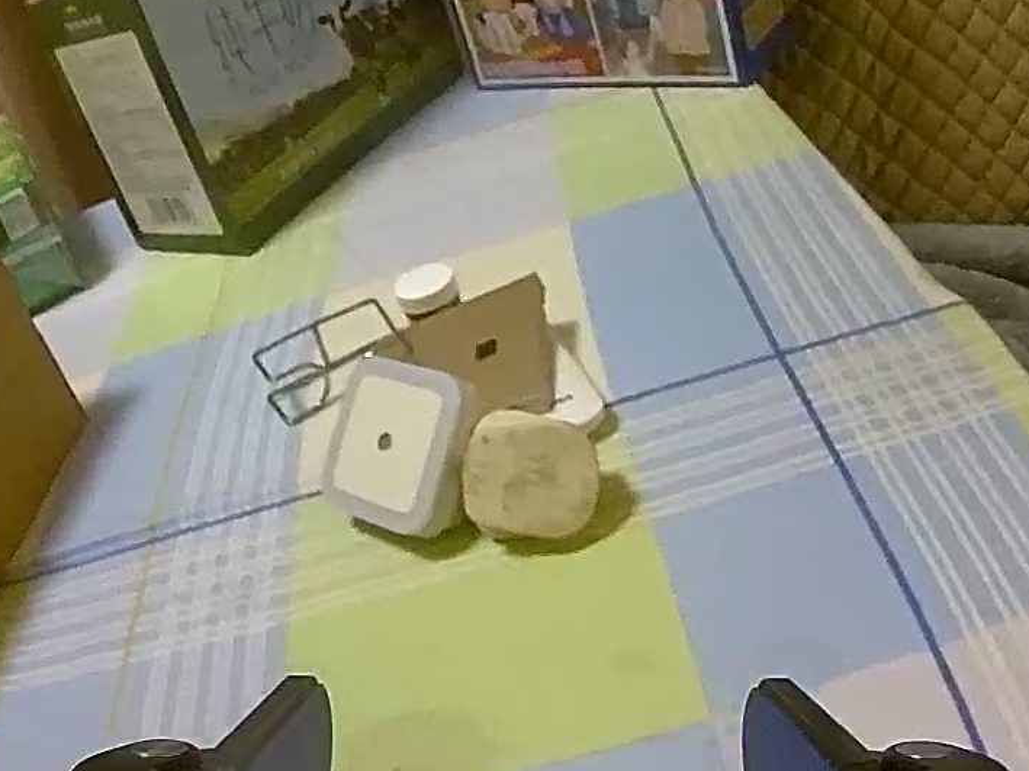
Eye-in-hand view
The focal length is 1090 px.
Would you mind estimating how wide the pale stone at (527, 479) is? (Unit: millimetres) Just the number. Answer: 51
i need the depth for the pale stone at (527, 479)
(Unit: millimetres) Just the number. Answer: 402
